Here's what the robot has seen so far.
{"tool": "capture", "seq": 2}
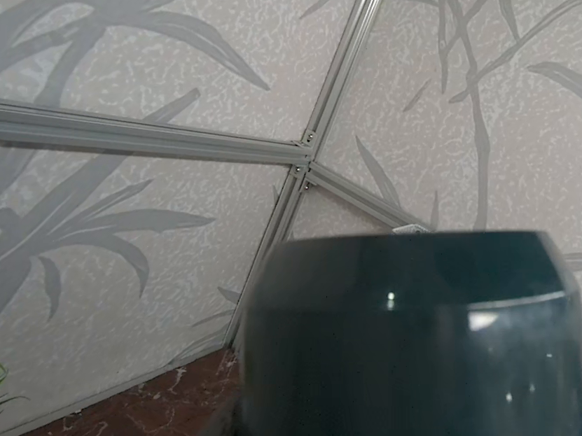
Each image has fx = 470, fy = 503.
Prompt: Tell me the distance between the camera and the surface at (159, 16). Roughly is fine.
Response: Around 621 mm.

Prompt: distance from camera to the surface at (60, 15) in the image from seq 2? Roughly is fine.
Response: Maybe 551 mm.

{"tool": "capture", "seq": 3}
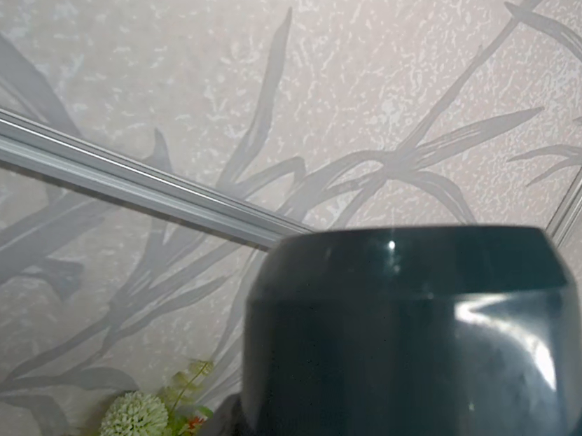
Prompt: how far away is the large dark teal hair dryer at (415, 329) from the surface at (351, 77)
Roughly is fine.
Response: ~518 mm

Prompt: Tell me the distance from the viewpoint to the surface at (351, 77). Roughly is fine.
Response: It's 554 mm away.

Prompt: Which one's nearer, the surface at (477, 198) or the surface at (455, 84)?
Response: It's the surface at (455, 84).

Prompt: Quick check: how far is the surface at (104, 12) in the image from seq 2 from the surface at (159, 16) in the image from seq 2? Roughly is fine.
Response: About 65 mm.

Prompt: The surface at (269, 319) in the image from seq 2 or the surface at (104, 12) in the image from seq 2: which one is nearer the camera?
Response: I'd say the surface at (269, 319) in the image from seq 2.

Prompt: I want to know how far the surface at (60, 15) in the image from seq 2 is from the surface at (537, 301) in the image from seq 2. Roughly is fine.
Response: They're about 589 mm apart.

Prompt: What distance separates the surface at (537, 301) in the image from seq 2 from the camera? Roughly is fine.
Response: It's about 67 mm away.

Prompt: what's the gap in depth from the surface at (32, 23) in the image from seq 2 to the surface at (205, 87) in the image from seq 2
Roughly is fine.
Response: 180 mm farther.

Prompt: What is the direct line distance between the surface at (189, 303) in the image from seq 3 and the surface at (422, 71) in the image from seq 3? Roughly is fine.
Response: I get 383 mm.

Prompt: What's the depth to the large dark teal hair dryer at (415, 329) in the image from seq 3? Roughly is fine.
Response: 69 mm or so.

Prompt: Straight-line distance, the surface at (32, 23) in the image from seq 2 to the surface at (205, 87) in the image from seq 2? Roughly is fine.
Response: It comes to 222 mm.

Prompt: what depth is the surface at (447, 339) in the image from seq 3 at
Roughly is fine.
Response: Estimated at 68 mm.

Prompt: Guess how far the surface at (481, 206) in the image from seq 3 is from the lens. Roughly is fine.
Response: It's roughly 739 mm from the lens.

